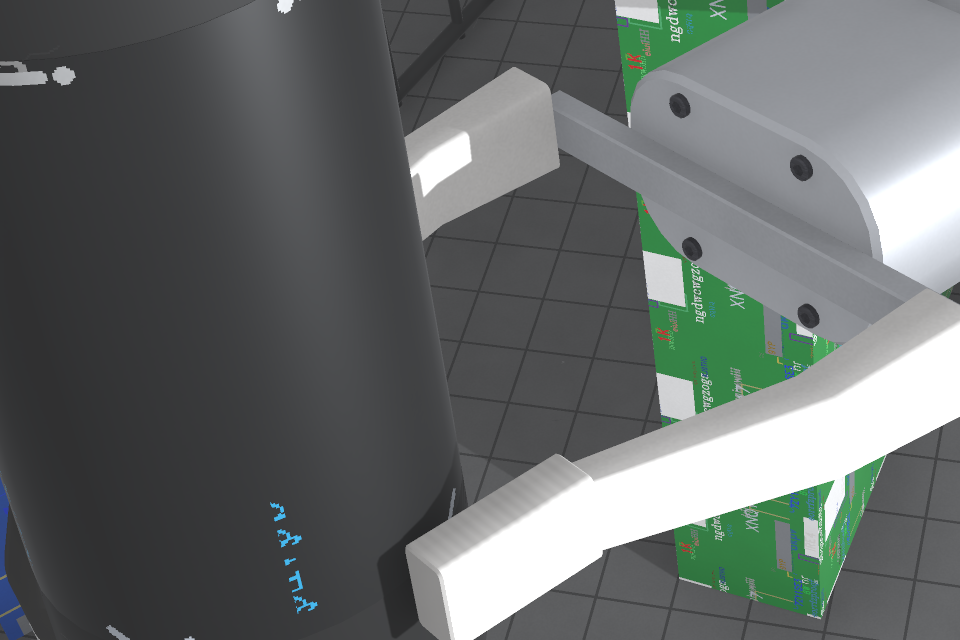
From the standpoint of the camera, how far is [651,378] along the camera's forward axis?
2.828ft

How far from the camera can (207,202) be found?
0.30m

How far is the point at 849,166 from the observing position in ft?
1.32

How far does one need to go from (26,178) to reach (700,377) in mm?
428

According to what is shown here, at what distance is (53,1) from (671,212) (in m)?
0.20

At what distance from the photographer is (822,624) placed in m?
0.78

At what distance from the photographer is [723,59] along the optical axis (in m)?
0.43

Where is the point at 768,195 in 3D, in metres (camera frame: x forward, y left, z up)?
(0.422, -0.056, 0.024)

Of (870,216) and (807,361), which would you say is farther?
(807,361)

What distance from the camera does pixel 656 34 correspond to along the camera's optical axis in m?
0.60

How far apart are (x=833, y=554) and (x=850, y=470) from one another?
1.321 ft

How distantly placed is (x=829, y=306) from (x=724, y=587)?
37.9 centimetres

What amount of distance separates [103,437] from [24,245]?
35 millimetres

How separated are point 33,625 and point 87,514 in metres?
0.35

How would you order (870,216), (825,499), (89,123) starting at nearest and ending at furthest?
(89,123) < (870,216) < (825,499)

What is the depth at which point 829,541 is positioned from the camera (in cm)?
75.9

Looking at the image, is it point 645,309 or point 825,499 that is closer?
point 825,499

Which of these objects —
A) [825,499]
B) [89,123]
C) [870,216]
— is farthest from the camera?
[825,499]

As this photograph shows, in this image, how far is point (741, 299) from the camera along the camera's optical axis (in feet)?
2.18

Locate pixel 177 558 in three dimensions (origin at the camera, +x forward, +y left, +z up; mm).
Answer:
(336, 47, -37)

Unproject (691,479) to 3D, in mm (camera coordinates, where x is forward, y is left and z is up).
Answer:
(366, -35, -27)

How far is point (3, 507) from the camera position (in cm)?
77.1
